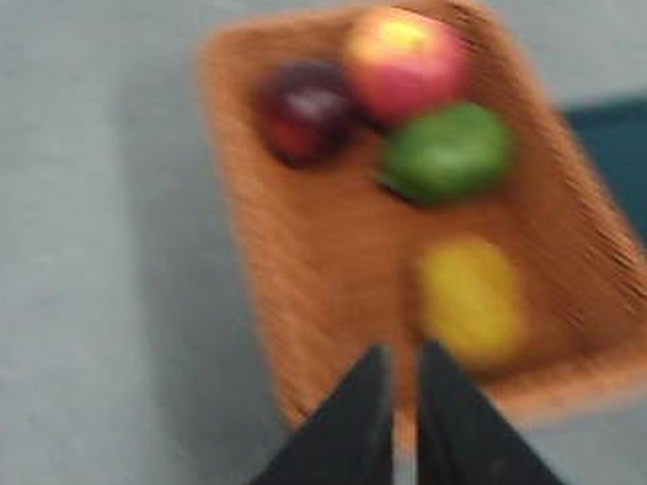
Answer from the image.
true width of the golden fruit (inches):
2.1
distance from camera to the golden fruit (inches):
17.7
